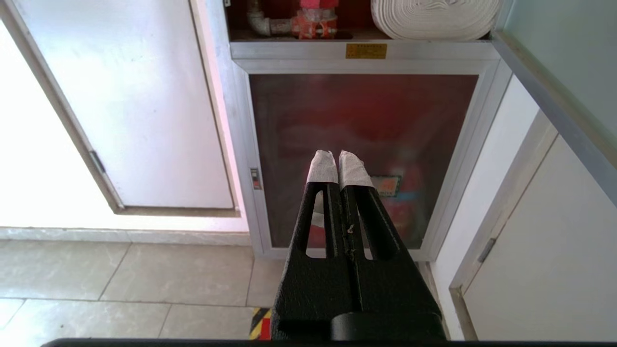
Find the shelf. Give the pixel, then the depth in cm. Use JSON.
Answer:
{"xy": [361, 61], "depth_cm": 71.1}

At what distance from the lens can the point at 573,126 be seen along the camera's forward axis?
0.391 m

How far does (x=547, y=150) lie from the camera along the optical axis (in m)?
0.628

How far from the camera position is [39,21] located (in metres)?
0.884

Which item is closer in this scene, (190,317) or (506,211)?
(506,211)

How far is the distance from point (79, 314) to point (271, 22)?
1.276m

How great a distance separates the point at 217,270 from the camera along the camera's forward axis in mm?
1340

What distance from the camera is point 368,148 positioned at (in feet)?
2.843

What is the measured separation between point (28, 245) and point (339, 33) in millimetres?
1679

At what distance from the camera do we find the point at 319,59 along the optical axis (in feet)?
2.341

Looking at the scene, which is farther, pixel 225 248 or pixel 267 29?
pixel 225 248

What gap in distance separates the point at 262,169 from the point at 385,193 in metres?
0.386

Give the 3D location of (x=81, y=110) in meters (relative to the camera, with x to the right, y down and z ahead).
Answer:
(-0.788, -0.221, 1.059)

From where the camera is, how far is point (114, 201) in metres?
1.325

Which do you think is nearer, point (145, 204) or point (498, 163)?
point (498, 163)

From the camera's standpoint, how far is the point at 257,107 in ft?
2.607

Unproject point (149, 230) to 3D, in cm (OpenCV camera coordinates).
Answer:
(-72.4, 24.7, 139.5)

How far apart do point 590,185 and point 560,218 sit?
9.6 cm
